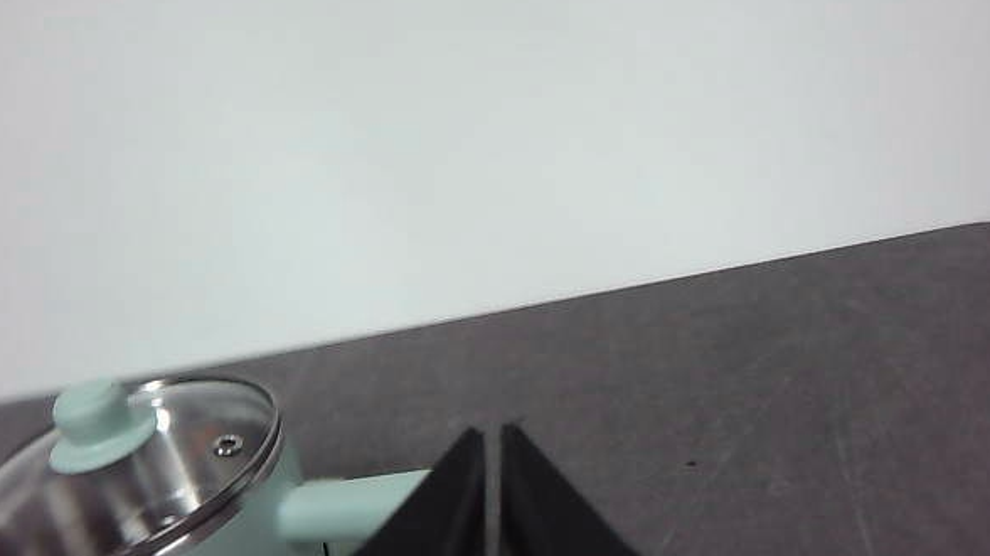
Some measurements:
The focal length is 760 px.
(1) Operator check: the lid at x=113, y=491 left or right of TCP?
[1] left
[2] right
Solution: [1]
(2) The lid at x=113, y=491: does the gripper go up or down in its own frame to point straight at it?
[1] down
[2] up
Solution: [1]
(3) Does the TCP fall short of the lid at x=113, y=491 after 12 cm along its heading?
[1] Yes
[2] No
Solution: [1]
